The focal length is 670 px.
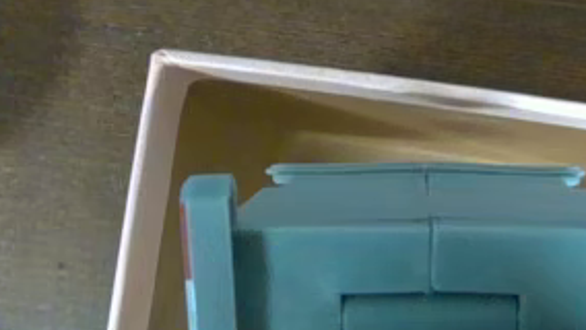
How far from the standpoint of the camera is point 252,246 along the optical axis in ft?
0.221

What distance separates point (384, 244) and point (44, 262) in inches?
8.00

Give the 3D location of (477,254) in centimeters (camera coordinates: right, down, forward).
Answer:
(1.8, 0.9, 6.4)

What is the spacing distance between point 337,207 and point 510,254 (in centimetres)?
1.9

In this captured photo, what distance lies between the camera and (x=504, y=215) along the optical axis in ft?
0.221

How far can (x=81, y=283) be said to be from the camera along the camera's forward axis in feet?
0.790

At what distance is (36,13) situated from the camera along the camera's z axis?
0.252 m

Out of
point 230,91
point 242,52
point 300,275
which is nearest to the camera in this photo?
point 300,275

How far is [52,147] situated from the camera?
9.72 inches

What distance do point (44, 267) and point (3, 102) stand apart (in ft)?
0.195

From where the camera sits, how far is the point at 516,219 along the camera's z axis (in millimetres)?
65

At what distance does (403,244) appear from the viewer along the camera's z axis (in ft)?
0.215

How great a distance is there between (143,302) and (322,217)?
7.2 cm

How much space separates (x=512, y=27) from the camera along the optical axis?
20.9 cm

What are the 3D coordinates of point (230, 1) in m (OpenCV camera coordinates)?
(-0.020, -0.055, 0.235)

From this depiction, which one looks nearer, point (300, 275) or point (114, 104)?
point (300, 275)

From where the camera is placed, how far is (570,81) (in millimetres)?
203

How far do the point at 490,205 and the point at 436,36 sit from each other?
15.4 cm

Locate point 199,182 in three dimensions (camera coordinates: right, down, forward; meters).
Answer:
(-0.009, 0.002, 0.069)

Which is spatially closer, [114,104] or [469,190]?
[469,190]

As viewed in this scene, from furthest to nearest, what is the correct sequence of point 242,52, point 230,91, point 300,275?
point 242,52, point 230,91, point 300,275

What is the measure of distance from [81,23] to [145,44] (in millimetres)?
24
